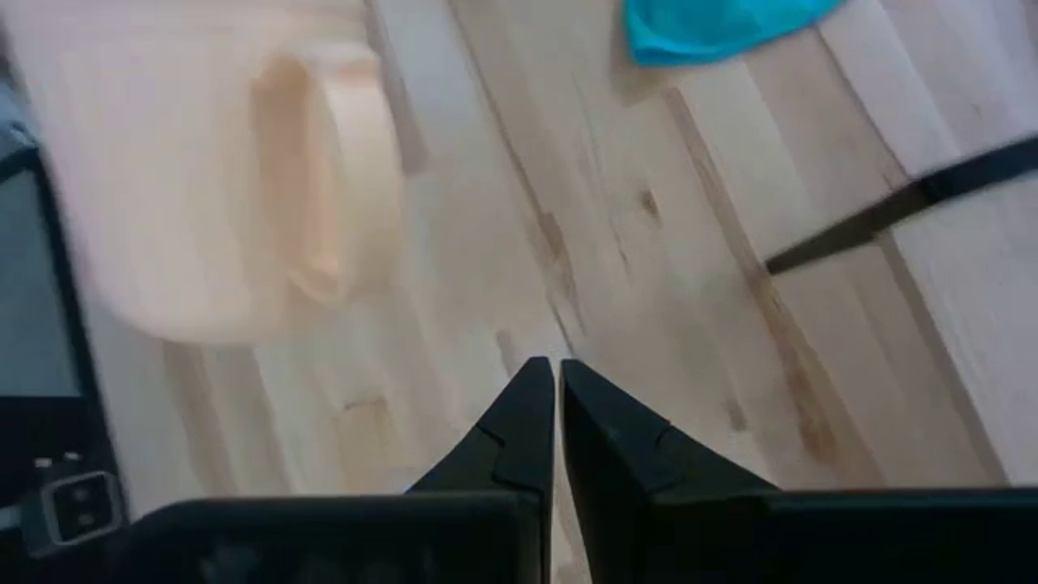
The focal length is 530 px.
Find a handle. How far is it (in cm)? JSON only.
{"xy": [351, 252], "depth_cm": 11.4}
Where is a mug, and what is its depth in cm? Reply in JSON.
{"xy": [211, 107], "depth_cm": 11.8}
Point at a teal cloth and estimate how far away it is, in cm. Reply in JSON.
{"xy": [683, 31], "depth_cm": 34.3}
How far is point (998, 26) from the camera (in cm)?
31.7
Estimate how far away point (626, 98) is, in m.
0.359
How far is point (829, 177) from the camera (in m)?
0.328
